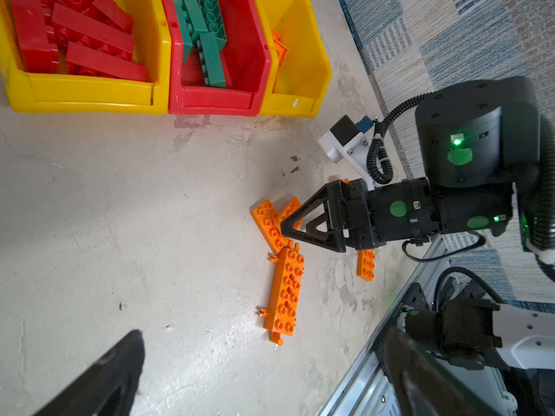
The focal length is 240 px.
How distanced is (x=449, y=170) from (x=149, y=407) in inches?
12.66

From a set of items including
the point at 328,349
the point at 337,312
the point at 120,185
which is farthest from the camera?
the point at 337,312

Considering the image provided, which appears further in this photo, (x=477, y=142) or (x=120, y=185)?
(x=120, y=185)

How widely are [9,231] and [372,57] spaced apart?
30.41 inches

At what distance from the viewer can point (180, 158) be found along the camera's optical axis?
0.281 metres

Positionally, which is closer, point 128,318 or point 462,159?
point 462,159

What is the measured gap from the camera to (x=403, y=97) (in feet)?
2.096

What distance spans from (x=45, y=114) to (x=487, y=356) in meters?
0.580

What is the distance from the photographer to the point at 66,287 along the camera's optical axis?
0.657ft

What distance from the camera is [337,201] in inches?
9.85

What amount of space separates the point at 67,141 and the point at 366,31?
2.347ft

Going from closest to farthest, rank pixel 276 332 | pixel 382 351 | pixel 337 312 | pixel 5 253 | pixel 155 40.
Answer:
pixel 5 253 → pixel 155 40 → pixel 276 332 → pixel 337 312 → pixel 382 351

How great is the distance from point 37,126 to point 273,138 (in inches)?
10.68

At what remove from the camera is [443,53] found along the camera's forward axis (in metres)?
0.556

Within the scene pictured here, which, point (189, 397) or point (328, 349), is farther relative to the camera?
point (328, 349)

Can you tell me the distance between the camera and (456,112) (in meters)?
0.184

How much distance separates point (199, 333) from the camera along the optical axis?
0.260 m

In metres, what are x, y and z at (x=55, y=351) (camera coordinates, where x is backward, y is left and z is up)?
(-0.190, 0.178, -0.108)

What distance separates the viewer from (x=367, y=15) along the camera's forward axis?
629 mm

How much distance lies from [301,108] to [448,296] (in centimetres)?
54.7

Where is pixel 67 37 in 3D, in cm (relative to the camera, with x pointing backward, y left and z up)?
(-20.6, 19.1, 14.5)

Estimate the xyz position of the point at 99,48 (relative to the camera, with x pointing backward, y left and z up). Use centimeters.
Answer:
(-21.8, 17.0, 14.2)

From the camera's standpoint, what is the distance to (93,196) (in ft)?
0.730
